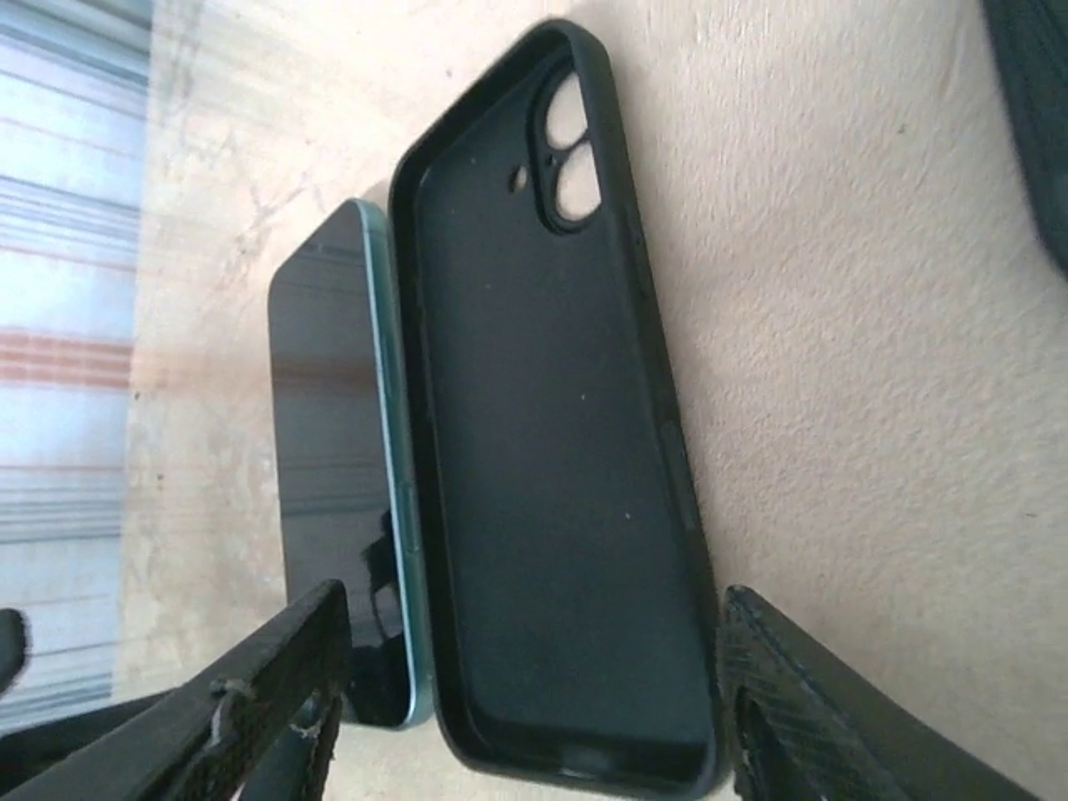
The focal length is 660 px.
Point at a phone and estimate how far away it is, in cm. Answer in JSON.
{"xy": [346, 491], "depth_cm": 18.6}
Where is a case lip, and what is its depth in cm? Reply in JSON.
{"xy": [591, 57], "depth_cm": 13.3}
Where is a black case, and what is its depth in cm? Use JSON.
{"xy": [569, 574], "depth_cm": 13.1}
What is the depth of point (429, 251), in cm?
17.3
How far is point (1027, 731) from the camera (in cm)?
8.0
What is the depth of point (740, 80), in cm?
11.5
